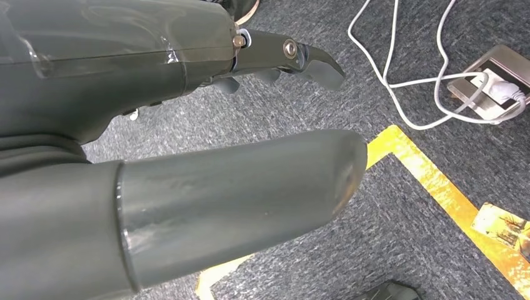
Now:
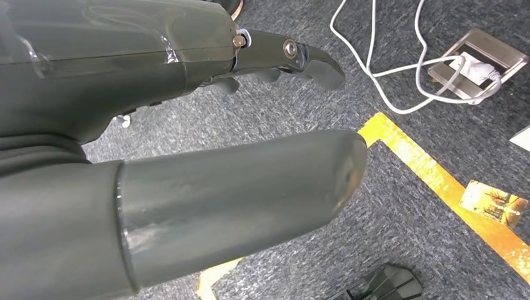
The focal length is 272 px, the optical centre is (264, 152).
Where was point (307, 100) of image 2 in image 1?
[319, 107]
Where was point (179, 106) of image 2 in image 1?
[187, 103]
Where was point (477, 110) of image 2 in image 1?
[497, 130]
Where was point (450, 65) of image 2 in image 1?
[472, 82]
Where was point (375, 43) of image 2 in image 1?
[394, 53]
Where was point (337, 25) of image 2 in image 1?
[355, 31]
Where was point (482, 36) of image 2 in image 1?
[508, 53]
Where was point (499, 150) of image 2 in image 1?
[517, 173]
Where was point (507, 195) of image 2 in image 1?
[523, 221]
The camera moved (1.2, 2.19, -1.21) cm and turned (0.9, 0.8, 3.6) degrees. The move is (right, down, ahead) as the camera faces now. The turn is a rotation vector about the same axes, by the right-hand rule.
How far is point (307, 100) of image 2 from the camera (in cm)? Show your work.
Same point in image 1: (319, 107)
Lens distortion: small
With the camera's turn undone = (319, 107) rotated by (-0.9, -0.8, -3.6) degrees = (312, 108)
Disparity in y = 108 − 100 = 8 px, too small to triangulate
Depth by eye ≈ 69.2 cm
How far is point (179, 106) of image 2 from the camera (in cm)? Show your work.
Same point in image 1: (187, 103)
Lens distortion: small
With the camera's turn undone = (187, 103) rotated by (-0.9, -0.8, -3.6) degrees = (180, 112)
Disparity in y = 112 − 106 = 6 px, too small to triangulate
Depth by eye ≈ 90.0 cm
